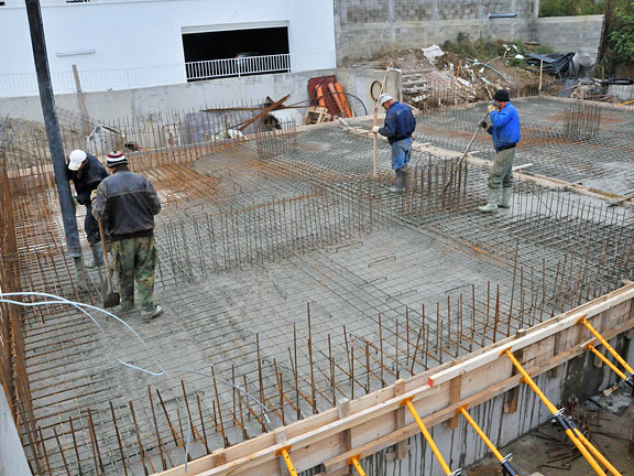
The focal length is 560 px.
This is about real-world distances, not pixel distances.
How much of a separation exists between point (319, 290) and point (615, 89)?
571 inches

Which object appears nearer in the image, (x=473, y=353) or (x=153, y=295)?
(x=473, y=353)

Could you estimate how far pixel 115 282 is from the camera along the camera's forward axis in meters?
5.33

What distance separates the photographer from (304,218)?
22.5 feet

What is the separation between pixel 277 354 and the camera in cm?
426

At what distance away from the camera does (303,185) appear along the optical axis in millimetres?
8111

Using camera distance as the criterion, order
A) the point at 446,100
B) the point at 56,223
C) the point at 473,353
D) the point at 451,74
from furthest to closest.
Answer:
the point at 451,74, the point at 446,100, the point at 56,223, the point at 473,353

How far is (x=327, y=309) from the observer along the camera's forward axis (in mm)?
4878

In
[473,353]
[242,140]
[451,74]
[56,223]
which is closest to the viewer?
[473,353]

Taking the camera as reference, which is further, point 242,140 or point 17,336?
point 242,140

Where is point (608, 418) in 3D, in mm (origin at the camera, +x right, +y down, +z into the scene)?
(2587, 1599, 4997)

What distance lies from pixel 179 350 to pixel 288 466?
1.49 m

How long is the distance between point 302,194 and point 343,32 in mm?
12396

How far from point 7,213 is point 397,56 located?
50.5 ft

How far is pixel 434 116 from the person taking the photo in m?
13.4

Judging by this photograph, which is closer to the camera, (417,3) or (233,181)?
(233,181)

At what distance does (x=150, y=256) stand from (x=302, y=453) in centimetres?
215

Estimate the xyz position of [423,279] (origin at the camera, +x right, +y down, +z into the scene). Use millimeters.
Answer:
(1007, 391, 5338)

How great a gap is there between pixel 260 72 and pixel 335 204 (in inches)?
480

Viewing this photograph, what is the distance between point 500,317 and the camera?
4.65 meters

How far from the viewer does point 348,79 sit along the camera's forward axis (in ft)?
53.8

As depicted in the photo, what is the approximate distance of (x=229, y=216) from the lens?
7.10 metres

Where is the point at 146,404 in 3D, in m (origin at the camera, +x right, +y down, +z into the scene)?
(-1.13, 1.11, 3.76)
